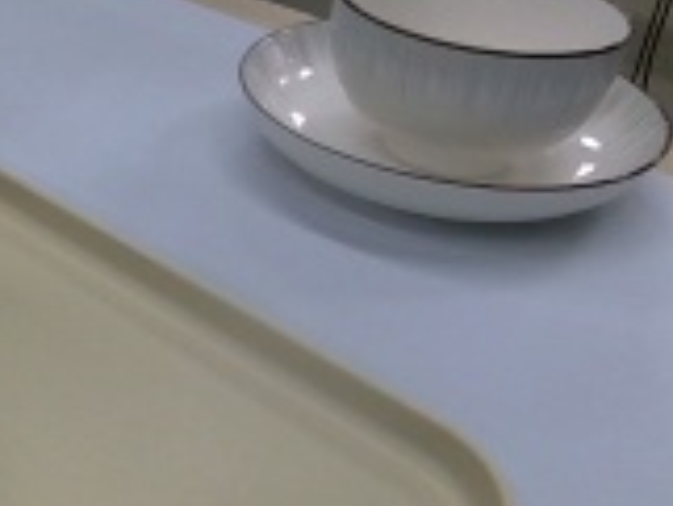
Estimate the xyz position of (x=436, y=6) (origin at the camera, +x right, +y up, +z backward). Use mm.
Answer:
(42, 105, -411)

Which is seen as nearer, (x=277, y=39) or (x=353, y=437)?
(x=353, y=437)

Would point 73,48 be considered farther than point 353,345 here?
Yes

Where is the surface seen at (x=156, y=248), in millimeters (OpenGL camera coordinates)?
(-65, 1, -322)

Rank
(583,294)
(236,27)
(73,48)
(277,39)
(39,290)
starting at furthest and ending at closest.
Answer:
(236,27) → (73,48) → (277,39) → (583,294) → (39,290)

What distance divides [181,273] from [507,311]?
0.11 meters

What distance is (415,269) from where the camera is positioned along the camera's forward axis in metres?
0.33

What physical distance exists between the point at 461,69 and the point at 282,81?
11.2 centimetres

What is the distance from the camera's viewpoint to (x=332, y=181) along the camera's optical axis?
35.4 cm

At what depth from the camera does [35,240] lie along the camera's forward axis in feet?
1.01

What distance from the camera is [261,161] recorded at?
39.2cm

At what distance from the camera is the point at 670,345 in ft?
1.03

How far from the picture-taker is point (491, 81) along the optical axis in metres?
0.33

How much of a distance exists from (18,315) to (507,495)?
0.15 m

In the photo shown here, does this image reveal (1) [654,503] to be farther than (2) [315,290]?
No

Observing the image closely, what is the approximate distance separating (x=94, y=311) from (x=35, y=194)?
0.06m

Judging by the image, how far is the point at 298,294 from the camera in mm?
310

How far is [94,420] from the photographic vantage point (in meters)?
0.24

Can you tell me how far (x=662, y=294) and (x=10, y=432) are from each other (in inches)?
9.18

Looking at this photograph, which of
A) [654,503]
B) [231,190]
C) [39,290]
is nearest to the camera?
[654,503]

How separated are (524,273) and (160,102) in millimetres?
192

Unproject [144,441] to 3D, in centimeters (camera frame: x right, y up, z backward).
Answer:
(-5.2, -5.0, -23.6)

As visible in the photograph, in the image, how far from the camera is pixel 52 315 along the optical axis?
0.900 feet
